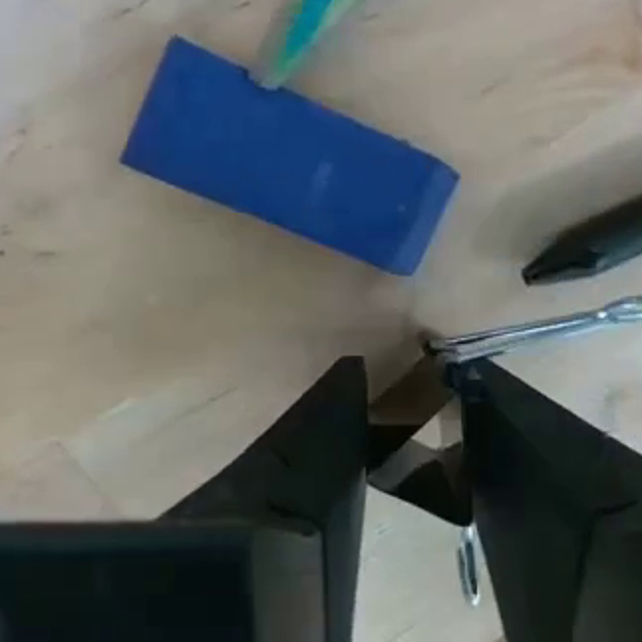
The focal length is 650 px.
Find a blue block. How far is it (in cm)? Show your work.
Pixel: (235, 142)
Edges: (147, 98), (432, 231)
Apparent size = √((432 − 147)² + (231 − 98)²) = 315 px
Real size ≈ 4.8 cm
Distance = focal length × real size ÷ apparent size = 650 × 4.8 ÷ 315 = 9.9 cm
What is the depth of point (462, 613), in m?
0.13
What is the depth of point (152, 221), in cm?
10.0
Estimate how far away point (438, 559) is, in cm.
12.6
